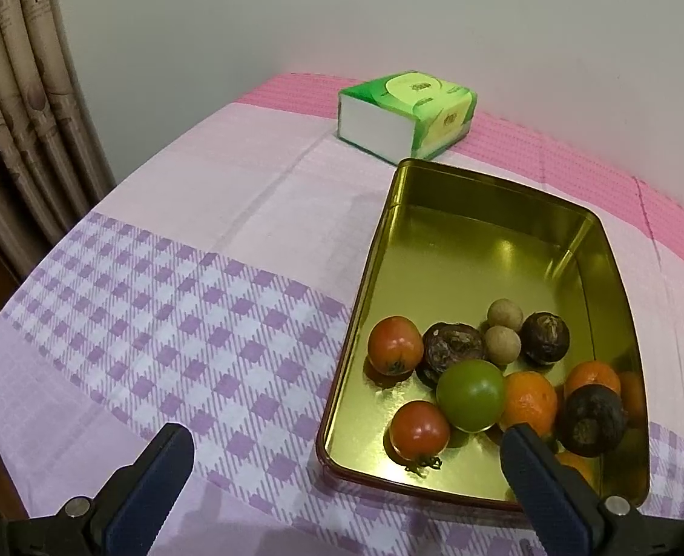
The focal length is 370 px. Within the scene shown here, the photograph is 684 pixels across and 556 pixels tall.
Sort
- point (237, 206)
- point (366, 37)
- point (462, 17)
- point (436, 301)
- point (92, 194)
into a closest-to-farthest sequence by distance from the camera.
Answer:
point (436, 301), point (237, 206), point (462, 17), point (366, 37), point (92, 194)

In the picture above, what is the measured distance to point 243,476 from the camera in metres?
0.170

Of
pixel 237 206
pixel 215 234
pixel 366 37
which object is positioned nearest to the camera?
pixel 215 234

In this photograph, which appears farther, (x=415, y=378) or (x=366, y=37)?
(x=366, y=37)

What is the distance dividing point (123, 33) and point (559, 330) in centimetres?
91.0

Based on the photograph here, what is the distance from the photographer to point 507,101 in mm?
440

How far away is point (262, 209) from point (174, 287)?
0.099 m

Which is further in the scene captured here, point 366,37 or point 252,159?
point 366,37

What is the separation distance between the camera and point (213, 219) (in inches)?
11.68

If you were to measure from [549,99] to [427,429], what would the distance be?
0.466m

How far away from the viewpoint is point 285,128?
1.324 feet

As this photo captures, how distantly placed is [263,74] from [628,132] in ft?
1.884

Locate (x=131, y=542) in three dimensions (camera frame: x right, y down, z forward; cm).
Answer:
(-4.6, 5.5, 5.6)

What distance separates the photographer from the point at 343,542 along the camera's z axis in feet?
0.491

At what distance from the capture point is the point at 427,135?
0.332 metres

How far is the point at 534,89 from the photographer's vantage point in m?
0.409

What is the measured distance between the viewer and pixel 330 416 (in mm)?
151

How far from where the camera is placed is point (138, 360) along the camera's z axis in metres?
0.211

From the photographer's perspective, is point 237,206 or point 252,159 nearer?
point 237,206

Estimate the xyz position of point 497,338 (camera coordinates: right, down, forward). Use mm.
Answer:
(93, 34, 207)

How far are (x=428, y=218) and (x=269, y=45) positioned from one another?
0.444m

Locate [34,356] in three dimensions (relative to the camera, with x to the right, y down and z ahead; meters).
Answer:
(-0.232, 0.051, 0.206)

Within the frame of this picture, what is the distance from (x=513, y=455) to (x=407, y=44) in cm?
52.1
